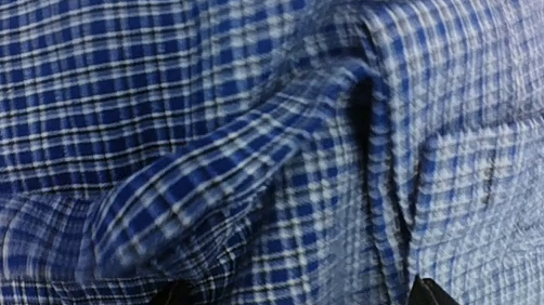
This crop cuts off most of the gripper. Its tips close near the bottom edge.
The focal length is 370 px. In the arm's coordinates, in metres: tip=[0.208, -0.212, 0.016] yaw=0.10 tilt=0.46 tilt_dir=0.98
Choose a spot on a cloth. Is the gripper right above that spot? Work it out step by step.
Cloth: pixel (292, 80)
Where the gripper would land: (300, 302)
Offset right in the image ≈ 0.001 m
Offset up in the image ≈ 0.061 m
Image right, in the arm's axes = (cos(yaw), sin(yaw)) = (cos(0.10), sin(0.10)) = (0.995, 0.100)
Image up, in the arm's axes = (-sin(yaw), cos(yaw)) = (-0.100, 0.995)
Move = offset right × image right + offset up × image up = 0.001 × (0.995, 0.100) + 0.061 × (-0.100, 0.995) = (-0.005, 0.061) m
Target = tip + move = (0.208, -0.212) + (-0.005, 0.061) = (0.203, -0.151) m
Length of the move = √((-0.005)² + 0.061²) = 0.061 m
Lined up (within 0.02 m)? 0.061 ≥ 0.02, so no
